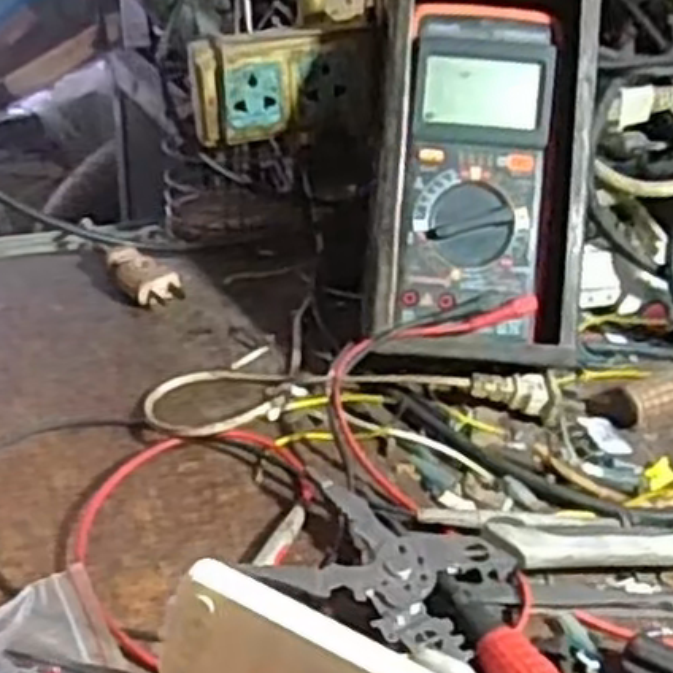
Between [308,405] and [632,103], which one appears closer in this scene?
[308,405]

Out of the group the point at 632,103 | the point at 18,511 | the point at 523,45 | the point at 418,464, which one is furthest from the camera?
the point at 632,103

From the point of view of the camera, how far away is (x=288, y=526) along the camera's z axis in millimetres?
475

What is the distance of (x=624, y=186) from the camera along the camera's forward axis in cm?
65.5

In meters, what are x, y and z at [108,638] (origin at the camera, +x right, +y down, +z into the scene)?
(-0.091, 0.121, 0.410)

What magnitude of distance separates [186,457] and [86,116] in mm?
1465

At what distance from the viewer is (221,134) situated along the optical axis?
2.020ft

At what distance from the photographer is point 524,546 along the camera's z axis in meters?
0.456

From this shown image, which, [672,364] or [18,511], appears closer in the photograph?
[18,511]

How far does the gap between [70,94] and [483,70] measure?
1417 millimetres

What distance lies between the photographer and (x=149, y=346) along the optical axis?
0.596 m

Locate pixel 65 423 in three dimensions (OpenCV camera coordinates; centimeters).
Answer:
(-13.9, 4.4, 53.3)

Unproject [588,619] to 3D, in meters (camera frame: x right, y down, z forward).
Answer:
(0.104, 0.118, 0.445)

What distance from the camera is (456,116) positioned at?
22.82 inches

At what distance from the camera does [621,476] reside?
20.62 inches

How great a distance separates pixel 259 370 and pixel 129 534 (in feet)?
0.469

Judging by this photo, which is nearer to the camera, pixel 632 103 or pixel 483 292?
pixel 483 292

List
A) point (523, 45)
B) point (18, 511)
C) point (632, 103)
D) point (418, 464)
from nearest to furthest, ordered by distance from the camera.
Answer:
1. point (18, 511)
2. point (418, 464)
3. point (523, 45)
4. point (632, 103)

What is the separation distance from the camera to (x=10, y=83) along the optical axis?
7.118ft

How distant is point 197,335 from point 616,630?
0.284 m

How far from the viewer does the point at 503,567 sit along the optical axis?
0.453 metres

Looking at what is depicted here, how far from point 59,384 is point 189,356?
0.074m

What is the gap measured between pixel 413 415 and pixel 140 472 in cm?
14.2
